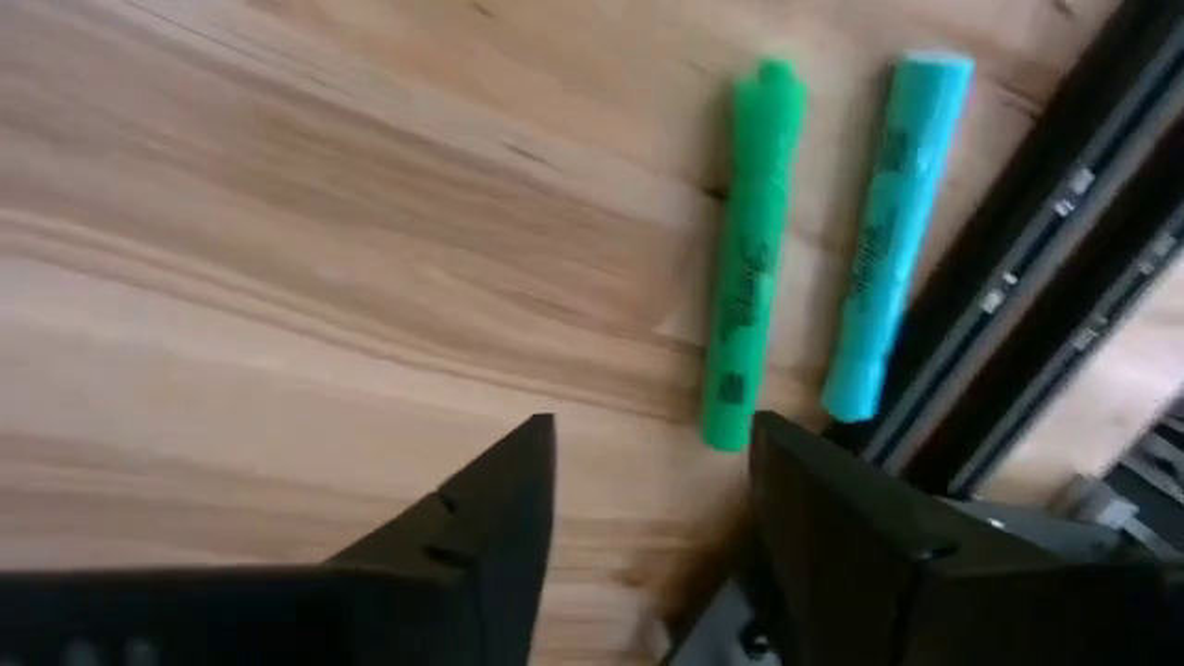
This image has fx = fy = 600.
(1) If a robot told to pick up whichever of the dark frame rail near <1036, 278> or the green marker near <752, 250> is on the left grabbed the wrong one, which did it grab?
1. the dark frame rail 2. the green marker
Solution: 1
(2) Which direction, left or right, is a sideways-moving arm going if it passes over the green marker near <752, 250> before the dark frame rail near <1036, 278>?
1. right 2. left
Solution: 1
